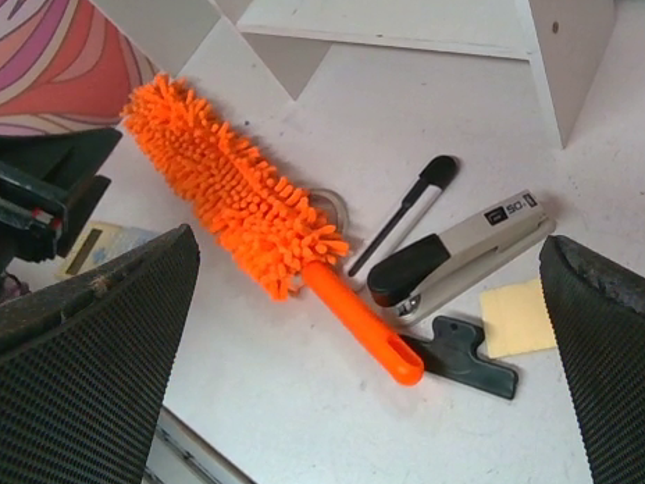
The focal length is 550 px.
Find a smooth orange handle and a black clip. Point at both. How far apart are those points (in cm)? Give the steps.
Smooth orange handle: pixel (374, 334), depth ≈ 41.2 cm
Black clip: pixel (449, 355), depth ≈ 40.3 cm
Gap in the image plane ≈ 5.7 cm
Depth gap = 41.2 - 40.3 = 0.9 cm
Straight-line distance = √(gap in the image plane² + depth gap²) = √(5.7² + 0.9²) = 5.8 cm
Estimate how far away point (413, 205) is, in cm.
48.7
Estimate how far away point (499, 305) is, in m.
0.414
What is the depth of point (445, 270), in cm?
41.5
